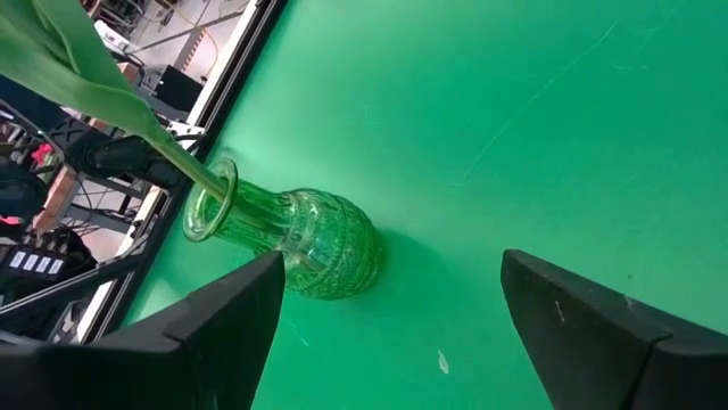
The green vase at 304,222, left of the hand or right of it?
Left.
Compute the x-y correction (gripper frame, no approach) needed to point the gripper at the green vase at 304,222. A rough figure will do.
Left: 5 cm, down: 4 cm.
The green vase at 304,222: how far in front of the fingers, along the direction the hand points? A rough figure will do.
11 cm.
